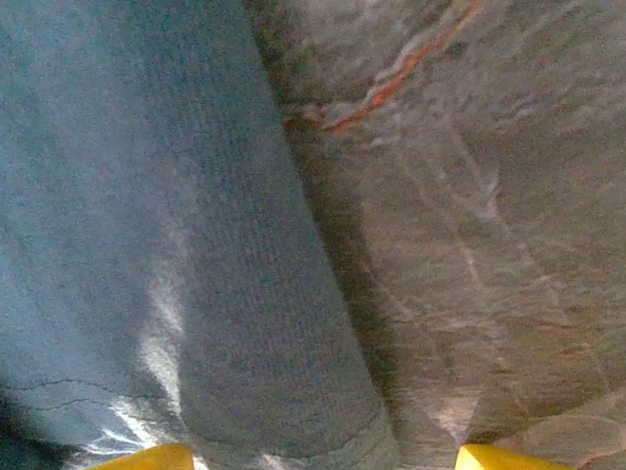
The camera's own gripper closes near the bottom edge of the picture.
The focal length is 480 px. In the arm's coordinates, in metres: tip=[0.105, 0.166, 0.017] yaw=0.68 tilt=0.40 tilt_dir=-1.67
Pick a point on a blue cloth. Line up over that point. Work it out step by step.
Blue cloth: at (128, 271)
Spot straight below the gripper: (324, 464)
Offset right in the image ~ -0.029 m
Offset up in the image ~ 0.044 m
Image right, in the arm's axes = (cos(yaw), sin(yaw)) = (cos(0.68), sin(0.68)) = (0.778, 0.629)
Image up, in the arm's axes = (-sin(yaw), cos(yaw)) = (-0.629, 0.778)
Move = offset right * image right + offset up * image up = -0.029 * (0.778, 0.629) + 0.044 * (-0.629, 0.778) = (-0.050, 0.016) m
Target = tip + move = (0.105, 0.166) + (-0.050, 0.016) = (0.055, 0.182) m
Length of the move = sqrt((-0.050)**2 + 0.016**2) = 0.052 m
Lined up before moving (within 0.02 m)? 0.052 >= 0.02, so no
